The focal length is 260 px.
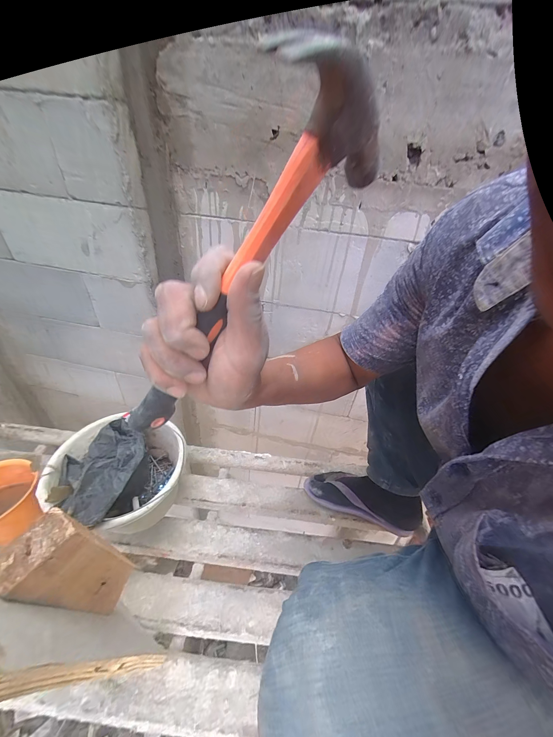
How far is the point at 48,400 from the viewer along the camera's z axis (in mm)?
1231

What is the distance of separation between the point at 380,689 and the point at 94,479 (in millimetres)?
449

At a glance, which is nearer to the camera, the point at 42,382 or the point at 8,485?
the point at 8,485

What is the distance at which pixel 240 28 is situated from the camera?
1.585ft

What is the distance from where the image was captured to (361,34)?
0.452 meters

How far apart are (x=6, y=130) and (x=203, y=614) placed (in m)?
1.143

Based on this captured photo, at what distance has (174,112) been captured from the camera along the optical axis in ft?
1.760

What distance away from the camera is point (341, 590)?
0.174 meters

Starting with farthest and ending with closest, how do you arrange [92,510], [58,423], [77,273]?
[58,423]
[77,273]
[92,510]

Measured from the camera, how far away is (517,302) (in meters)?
0.172

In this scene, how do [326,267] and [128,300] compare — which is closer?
[326,267]

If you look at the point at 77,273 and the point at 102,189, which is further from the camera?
the point at 77,273

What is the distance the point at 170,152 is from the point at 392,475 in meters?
0.863

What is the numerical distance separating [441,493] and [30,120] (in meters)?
1.070

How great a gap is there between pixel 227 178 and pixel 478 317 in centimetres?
63.6

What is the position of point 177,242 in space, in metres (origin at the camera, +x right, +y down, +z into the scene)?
(-0.272, -0.345, 0.710)

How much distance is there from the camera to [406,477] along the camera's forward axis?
496 millimetres

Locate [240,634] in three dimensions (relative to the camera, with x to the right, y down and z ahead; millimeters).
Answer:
(-60, 445, 431)

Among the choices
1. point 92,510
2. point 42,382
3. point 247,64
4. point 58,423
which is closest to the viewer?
point 92,510

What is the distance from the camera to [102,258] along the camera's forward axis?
780 millimetres

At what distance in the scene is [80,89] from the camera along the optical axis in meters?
0.556

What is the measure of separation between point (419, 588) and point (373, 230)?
652 mm

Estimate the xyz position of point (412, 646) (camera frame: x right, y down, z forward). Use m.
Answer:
(0.080, 0.164, 0.153)
